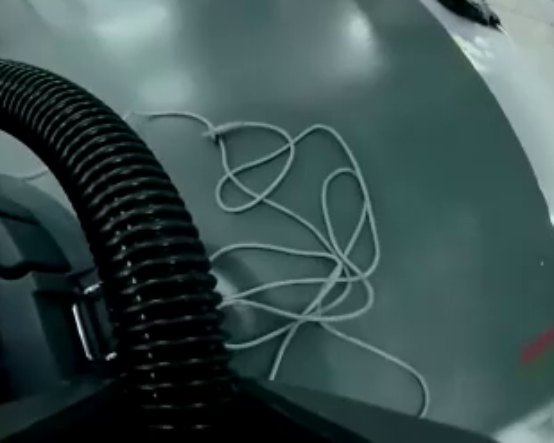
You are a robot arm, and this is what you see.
In camera coordinates, the surface at (x=110, y=2) has a depth of 66.6 centimeters.
The surface at (x=251, y=250) sits 45.2 centimeters from the camera.
Of the two, the surface at (x=79, y=49) and the surface at (x=345, y=234), the one nearest the camera is the surface at (x=345, y=234).
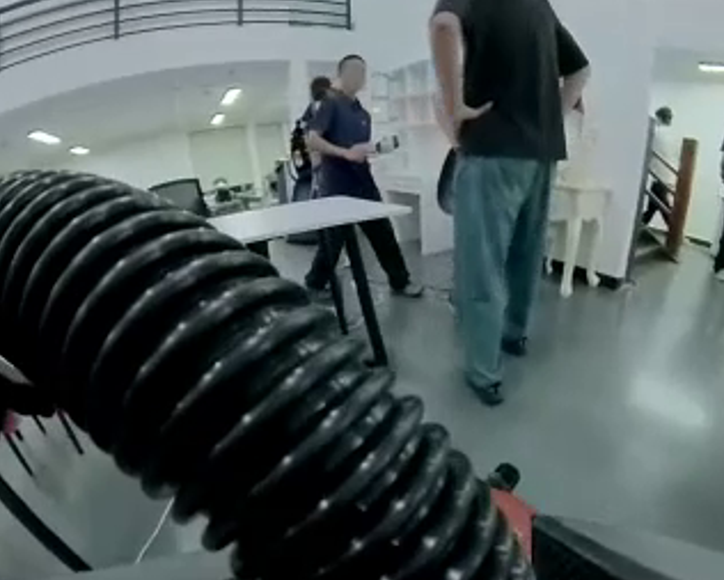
In camera coordinates, the surface at (x=507, y=67) has a depth of 93.3 centimeters.
The surface at (x=585, y=191) sits 195.4 centimeters from the camera.
Of the two, the surface at (x=640, y=404) and the surface at (x=427, y=108), the one nearest the camera is the surface at (x=640, y=404).
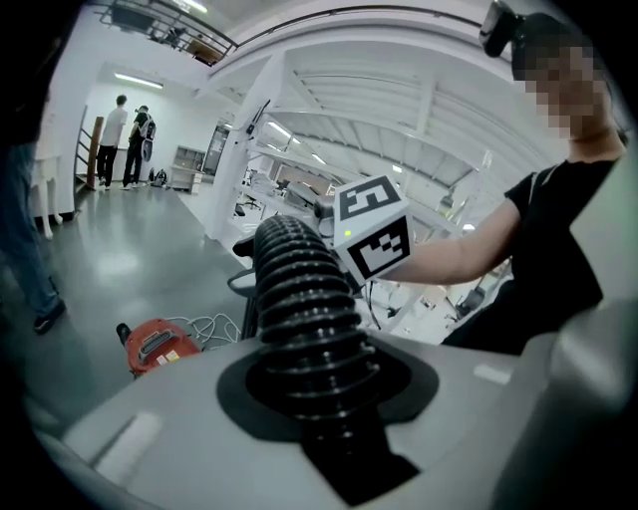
In camera coordinates, the surface at (x=391, y=138) has a depth of 93.4 centimeters.
The surface at (x=222, y=278) sits 119.4 centimeters from the camera.
Of the two, the surface at (x=298, y=125) and the surface at (x=219, y=319), the one nearest the camera is the surface at (x=219, y=319).
